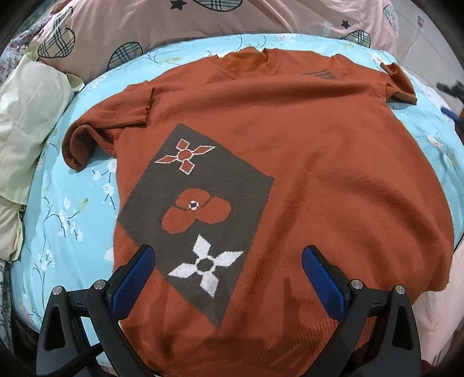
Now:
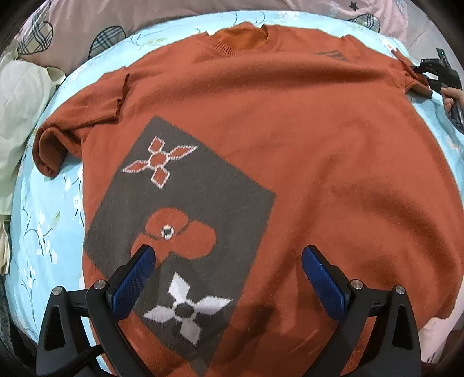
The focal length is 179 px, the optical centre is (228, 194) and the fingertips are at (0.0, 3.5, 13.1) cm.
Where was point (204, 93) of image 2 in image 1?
[219, 107]
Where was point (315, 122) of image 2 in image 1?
[304, 129]
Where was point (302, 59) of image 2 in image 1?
[294, 80]
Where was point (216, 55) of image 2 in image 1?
[226, 76]
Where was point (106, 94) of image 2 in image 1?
[135, 102]
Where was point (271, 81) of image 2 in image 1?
[270, 98]
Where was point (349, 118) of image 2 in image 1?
[332, 124]
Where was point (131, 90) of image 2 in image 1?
[156, 101]
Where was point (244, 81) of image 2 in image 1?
[250, 98]
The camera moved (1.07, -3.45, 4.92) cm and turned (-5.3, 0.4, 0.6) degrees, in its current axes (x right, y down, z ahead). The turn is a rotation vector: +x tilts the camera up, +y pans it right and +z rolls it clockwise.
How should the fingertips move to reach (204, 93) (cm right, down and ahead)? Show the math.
In image 1: (219, 107)
Lens distortion: too large to triangulate
Estimated depth ≈ 18.2 cm
Right of the camera ≈ -2.7 cm
Down from the camera ≈ -11.6 cm
Offset = (right, down, depth) - fingertips = (-2.7, -11.6, 18.2) - (0.0, 3.5, 13.1) = (-2.7, -15.1, 5.1) cm
Is that point where the fingertips would close? no
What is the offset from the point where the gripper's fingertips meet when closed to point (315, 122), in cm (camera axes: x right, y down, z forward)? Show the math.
In image 1: (304, 129)
Lens distortion: noticeable, but triangulation still works here
Corrected for the turn = (304, 129) rotated by (5.3, -0.4, -0.6) degrees = (305, 109)
Parallax in y = 109 - 122 = -13 px
Pixels from centre = 109 - 194 = -85 px
Depth = (focal length * move down - pixels from centre * move ahead) / parallax = (179 * (-3.45) - (-85) * 4.92) / (-13) = (-617.55 - (-418.2)) / (-13) = -199.35 / (-13) = 15.3 cm
Right of the camera ≈ 8.7 cm
Down from the camera ≈ -7.2 cm
Offset = (right, down, depth) - fingertips = (8.7, -7.2, 15.3) - (0.0, 3.5, 13.1) = (8.7, -10.7, 2.2) cm
Is that point where the fingertips would close? no
